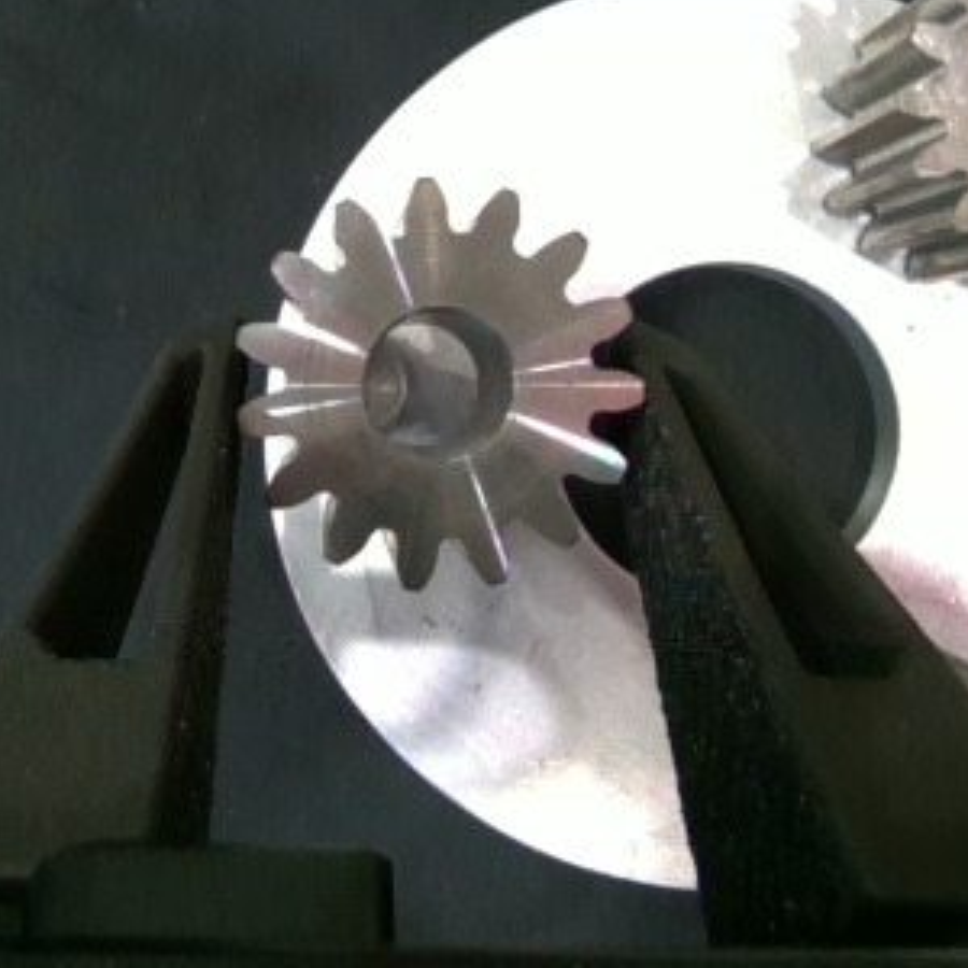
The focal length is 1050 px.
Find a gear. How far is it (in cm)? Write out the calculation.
Pixel: (446, 388)
Edge pixels: (425, 179), (452, 539)
Span in the image = √((452 − 425)² + (539 − 179)²) = 361 px
Physical span ≈ 3.8 cm
Distance = focal length × physical span / span in the image = 1050 × 3.8 / 361 = 11.1 cm
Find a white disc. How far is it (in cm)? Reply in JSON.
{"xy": [634, 111], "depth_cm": 15.6}
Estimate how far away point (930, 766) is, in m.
0.07
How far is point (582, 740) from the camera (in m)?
0.16
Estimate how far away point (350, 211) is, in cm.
10.9
